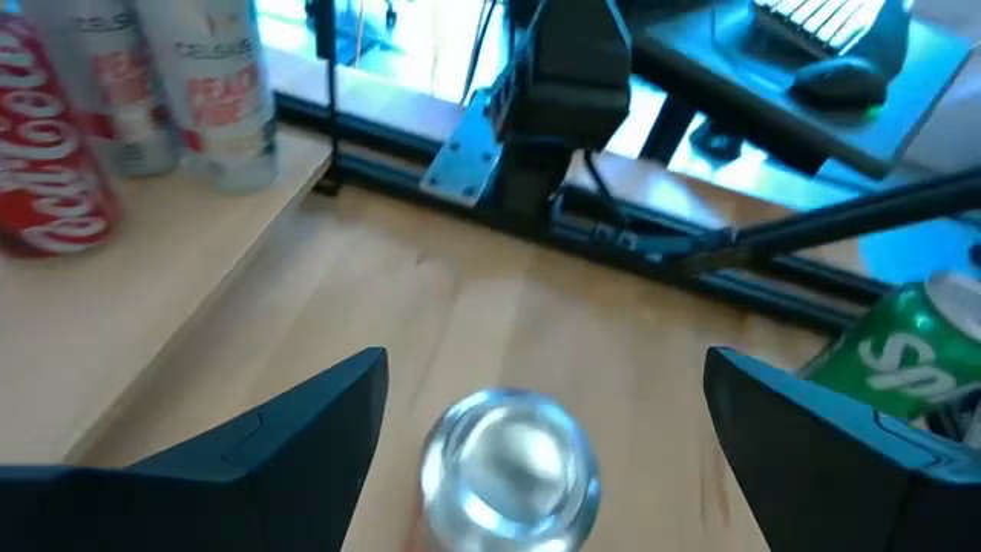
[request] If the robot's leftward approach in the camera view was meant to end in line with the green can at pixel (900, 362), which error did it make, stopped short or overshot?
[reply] Overshot
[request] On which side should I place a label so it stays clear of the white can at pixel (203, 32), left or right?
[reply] Right
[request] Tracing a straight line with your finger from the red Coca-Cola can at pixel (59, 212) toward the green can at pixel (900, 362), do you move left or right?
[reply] Right
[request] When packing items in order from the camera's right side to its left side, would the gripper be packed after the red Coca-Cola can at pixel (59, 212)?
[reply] No
